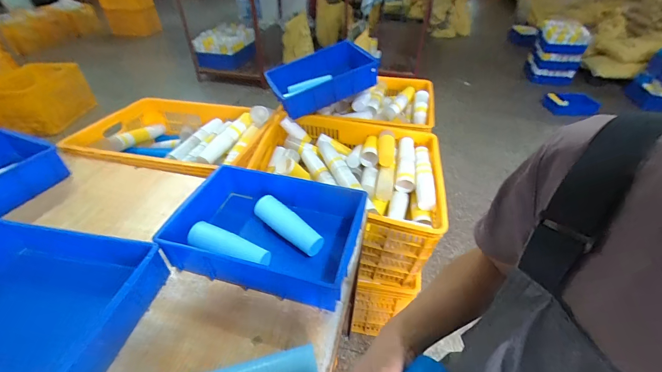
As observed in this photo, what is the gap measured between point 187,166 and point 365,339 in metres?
0.99

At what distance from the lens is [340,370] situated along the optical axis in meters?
1.18

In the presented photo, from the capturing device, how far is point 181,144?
1.19 meters

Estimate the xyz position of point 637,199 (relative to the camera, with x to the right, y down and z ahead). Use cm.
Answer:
(19.2, 0.8, 18.9)

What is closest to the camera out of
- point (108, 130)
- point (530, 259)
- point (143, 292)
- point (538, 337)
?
point (538, 337)

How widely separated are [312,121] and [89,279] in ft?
2.71

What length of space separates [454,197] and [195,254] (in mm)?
1632

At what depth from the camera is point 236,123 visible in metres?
1.08

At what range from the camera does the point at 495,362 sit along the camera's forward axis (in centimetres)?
24.1

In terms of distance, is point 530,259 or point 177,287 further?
point 177,287

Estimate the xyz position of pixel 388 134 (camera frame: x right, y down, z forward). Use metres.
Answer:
(0.213, -0.192, 1.126)

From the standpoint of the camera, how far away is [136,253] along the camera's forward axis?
62.7 centimetres

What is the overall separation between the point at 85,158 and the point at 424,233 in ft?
3.54

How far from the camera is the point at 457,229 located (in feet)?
5.62

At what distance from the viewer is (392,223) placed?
2.850ft

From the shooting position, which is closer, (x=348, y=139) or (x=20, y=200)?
(x=20, y=200)

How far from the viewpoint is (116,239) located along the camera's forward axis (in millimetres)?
615

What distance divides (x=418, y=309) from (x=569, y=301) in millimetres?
208

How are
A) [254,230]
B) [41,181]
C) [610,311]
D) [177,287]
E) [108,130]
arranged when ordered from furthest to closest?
[108,130] > [41,181] > [254,230] > [177,287] > [610,311]

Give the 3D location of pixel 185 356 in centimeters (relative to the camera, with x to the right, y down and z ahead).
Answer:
(-25.9, 30.4, 53.9)

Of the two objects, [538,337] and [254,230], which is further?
[254,230]

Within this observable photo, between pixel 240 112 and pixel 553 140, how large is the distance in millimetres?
1176

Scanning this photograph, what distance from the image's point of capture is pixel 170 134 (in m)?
1.34
